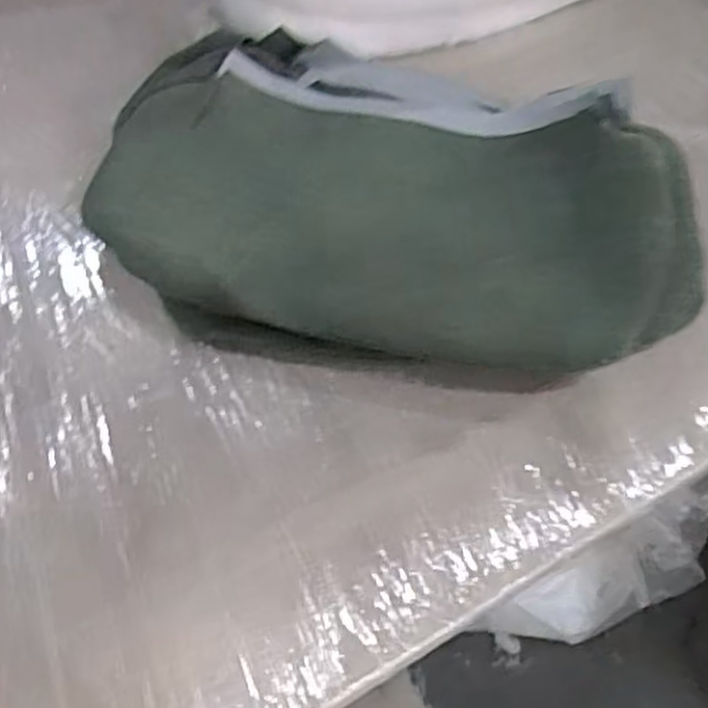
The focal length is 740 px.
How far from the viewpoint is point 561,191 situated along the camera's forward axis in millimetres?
579

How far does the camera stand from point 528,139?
630mm

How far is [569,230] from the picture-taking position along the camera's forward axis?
0.56 m

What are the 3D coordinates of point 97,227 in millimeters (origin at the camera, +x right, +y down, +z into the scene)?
(-200, -100, 577)

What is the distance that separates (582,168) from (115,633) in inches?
18.23

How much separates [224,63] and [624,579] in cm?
87.3

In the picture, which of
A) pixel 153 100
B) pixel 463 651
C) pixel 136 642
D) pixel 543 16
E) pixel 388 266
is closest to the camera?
pixel 136 642

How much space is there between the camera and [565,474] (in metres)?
0.50

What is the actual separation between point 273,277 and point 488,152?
0.23m

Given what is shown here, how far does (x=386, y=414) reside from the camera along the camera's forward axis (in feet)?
1.72

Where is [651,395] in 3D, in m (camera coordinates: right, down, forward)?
(0.214, 0.029, 0.530)

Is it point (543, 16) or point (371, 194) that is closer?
point (371, 194)

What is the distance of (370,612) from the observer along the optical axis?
0.47 m

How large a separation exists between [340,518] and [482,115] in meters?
0.39

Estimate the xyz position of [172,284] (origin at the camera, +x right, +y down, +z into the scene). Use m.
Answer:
(-0.137, -0.054, 0.562)

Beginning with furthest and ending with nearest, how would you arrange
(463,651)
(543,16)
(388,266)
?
(463,651)
(543,16)
(388,266)

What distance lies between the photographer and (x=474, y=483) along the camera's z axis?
501 millimetres

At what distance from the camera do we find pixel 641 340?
1.699ft

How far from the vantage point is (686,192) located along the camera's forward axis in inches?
21.55

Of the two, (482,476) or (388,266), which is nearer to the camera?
(482,476)

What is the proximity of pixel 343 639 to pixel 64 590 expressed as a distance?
17.2cm

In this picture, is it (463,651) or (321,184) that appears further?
(463,651)

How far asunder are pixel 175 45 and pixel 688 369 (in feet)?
1.77
